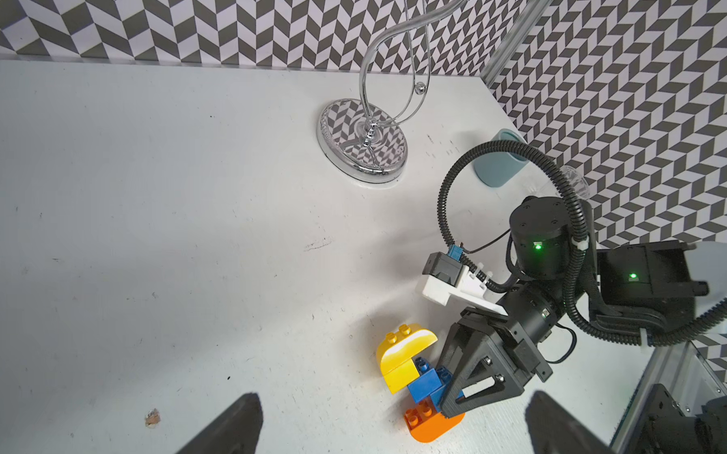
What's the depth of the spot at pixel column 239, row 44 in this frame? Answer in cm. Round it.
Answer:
About 42 cm from the camera.
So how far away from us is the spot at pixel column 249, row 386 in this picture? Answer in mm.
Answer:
250 mm or so.
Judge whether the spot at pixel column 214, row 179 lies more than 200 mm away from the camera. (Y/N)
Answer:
Y
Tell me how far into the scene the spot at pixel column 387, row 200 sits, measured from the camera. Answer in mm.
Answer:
It's about 414 mm away.
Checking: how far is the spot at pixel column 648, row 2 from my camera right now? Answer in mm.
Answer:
It's about 485 mm away.
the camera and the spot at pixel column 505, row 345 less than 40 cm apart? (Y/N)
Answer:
Y
